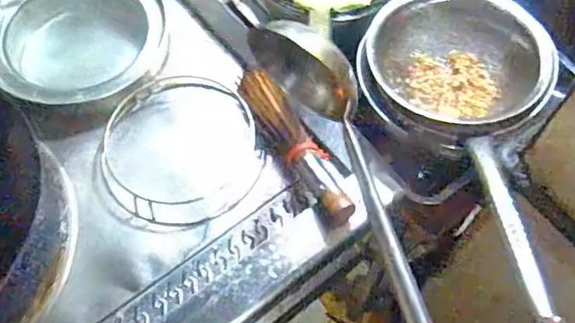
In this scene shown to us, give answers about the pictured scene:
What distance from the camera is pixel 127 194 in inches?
33.75

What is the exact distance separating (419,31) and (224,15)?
14.52 inches

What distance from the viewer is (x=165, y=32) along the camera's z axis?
98.8 cm

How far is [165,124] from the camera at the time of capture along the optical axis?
0.935 metres

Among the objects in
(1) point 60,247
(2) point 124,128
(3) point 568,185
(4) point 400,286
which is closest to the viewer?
(4) point 400,286

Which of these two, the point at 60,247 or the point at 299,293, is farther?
the point at 299,293

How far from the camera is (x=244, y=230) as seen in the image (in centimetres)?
85.0

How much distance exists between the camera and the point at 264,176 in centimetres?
89.3

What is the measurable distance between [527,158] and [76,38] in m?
0.810

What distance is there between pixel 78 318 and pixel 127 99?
0.349 meters

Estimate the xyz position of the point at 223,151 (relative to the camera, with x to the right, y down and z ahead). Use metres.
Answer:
(-0.102, -0.015, 0.917)

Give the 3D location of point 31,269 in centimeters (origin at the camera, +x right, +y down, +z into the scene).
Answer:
(-35.1, 14.8, 79.1)

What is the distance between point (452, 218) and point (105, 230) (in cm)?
51.4

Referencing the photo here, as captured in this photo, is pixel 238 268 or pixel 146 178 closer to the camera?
pixel 238 268

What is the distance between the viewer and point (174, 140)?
3.029 feet

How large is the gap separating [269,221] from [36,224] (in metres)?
0.331

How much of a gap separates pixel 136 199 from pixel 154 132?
126 millimetres

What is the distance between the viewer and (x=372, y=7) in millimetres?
891

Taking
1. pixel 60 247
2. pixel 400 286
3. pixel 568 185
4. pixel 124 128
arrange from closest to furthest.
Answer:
pixel 400 286, pixel 568 185, pixel 60 247, pixel 124 128

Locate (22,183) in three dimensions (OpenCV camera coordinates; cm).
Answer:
(-38.1, 3.2, 83.0)

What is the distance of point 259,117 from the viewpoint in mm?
899

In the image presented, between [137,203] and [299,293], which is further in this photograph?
[299,293]

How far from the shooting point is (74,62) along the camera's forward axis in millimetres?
1097
